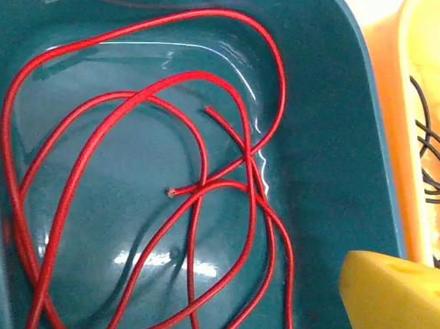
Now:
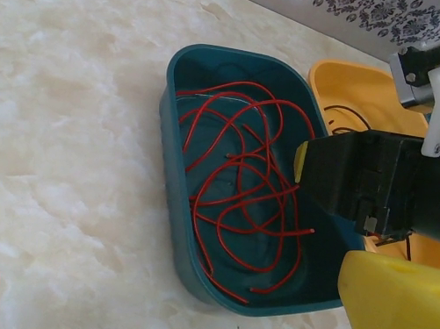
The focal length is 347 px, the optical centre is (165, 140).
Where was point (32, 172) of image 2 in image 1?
out of view
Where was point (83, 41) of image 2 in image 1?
out of view
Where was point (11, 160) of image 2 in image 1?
out of view
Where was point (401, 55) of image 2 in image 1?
moved
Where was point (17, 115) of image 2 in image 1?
out of view
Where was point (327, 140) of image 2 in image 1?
moved
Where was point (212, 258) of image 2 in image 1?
out of view
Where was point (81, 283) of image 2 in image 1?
out of view
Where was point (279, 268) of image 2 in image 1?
out of view
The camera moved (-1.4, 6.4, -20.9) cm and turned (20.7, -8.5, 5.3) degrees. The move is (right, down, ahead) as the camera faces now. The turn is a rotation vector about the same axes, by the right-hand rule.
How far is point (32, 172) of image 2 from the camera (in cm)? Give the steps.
Same point in image 1: out of view, so can't triangulate
Depth ~ 29.5 cm
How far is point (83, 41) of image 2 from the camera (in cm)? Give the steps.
Same point in image 1: out of view, so can't triangulate
Depth ~ 37.9 cm
